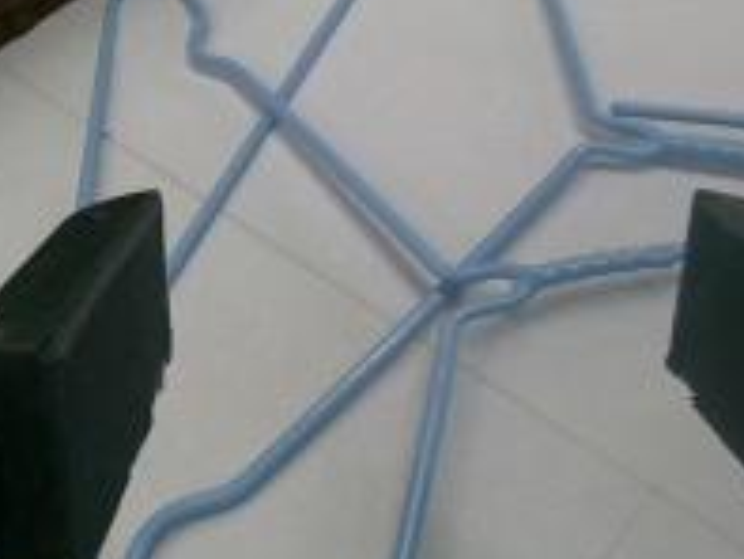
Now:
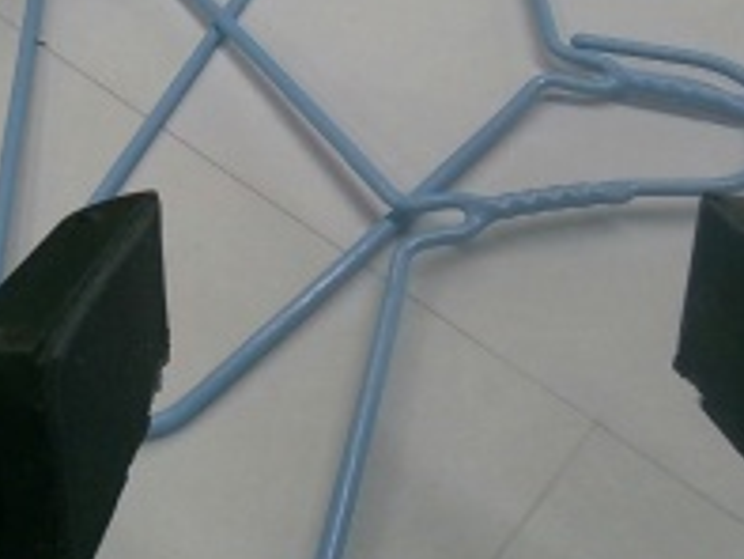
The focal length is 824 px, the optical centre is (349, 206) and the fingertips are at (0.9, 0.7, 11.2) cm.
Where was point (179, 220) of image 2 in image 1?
[237, 295]
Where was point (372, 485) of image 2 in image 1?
[430, 552]
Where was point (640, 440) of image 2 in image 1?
[699, 506]
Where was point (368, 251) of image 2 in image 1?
[419, 323]
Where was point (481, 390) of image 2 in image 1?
[536, 458]
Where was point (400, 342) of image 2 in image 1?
[453, 409]
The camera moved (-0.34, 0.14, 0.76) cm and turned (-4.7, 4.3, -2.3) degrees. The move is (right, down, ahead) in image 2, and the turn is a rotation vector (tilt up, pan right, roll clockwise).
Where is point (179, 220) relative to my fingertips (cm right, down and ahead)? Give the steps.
Match in image 1: (237, 295)
Lens distortion: small
Without the rotation = (237, 295) rotated by (4.7, -4.3, 2.3) degrees = (172, 222)
Disparity in x = 172 - 179 = -7 px, too small to triangulate
Depth by eye ≈ 21.0 cm
Right of the camera = (x - centre x) · depth / focal length = (179 - 349) · 21.0 / 824 = -4.3 cm
Down from the camera = (y - centre y) · depth / focal length = (220 - 206) · 21.0 / 824 = 0.4 cm
From the fingertips = (right, down, depth) - fingertips = (-4.3, 0.4, 21.0) - (0.9, 0.7, 11.2) = (-5.2, -0.3, 9.8) cm
Would closing now pinch that exact spot? no
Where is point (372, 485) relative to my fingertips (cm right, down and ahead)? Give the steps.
Match in image 1: (430, 552)
Lens distortion: small
Without the rotation = (430, 552) rotated by (4.7, -4.3, 2.3) degrees = (354, 475)
Disparity in x = 354 - 372 = -18 px
Pixels from centre = 354 - 349 = 5 px
Depth = (focal length · move right - pixels from centre · move ahead) / disparity = (824 · (-0.34) - 5 · 0.76) / (-18) = (-280.16 - 3.8) / (-18) = -283.96 / (-18) = 15.8 cm
Right of the camera = (x - centre x) · depth / focal length = (372 - 349) · 15.8 / 824 = 0.4 cm
Down from the camera = (y - centre y) · depth / focal length = (485 - 206) · 15.8 / 824 = 5.3 cm
From the fingertips = (right, down, depth) - fingertips = (0.4, 5.3, 15.8) - (0.9, 0.7, 11.2) = (-0.5, 4.6, 4.6) cm
Would closing now pinch that exact spot? no
